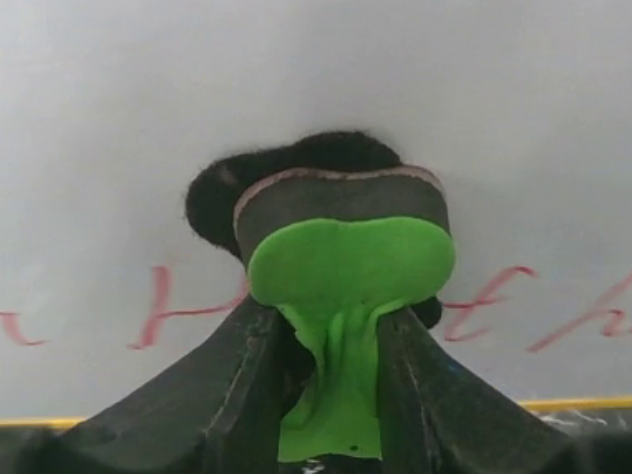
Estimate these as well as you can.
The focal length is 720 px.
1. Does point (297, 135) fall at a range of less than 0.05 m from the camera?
No.
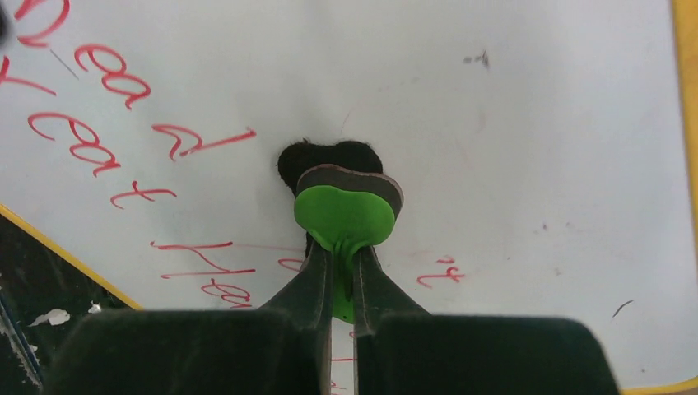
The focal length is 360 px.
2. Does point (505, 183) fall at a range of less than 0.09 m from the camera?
No.
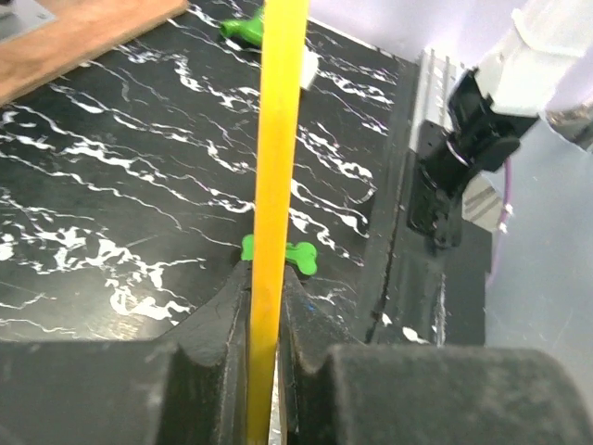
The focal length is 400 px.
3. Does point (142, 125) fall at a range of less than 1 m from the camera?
Yes.
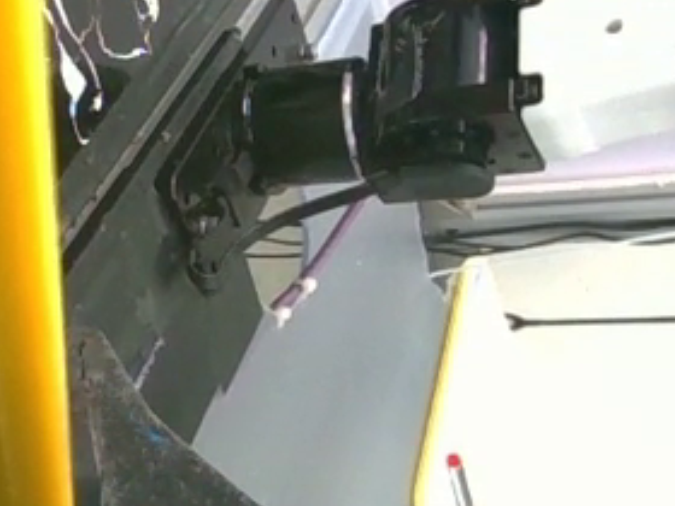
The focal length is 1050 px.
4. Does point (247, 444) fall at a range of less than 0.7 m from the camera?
Yes.
